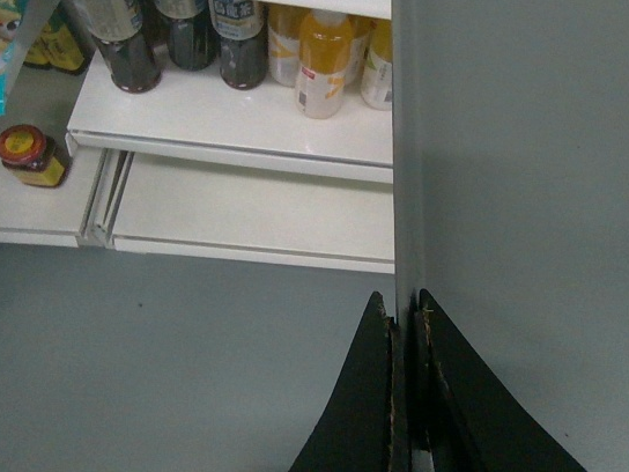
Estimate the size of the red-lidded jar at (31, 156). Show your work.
True span: about 8.5 cm
Opposite edges: (16, 175), (49, 136)
Span in the image = sqrt((49 - 16)^2 + (175 - 136)^2) = 51 px
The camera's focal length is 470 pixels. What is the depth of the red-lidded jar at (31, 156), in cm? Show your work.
Depth = focal length * true span / span in the image = 470 * 8.5 / 51 = 78.3 cm
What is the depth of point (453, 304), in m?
0.109
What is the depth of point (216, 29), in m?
0.562
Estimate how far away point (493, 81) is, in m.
0.130
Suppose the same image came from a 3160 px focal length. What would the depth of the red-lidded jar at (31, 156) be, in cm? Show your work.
Depth = focal length * true span / span in the image = 3160 * 8.5 / 51 = 526.7 cm
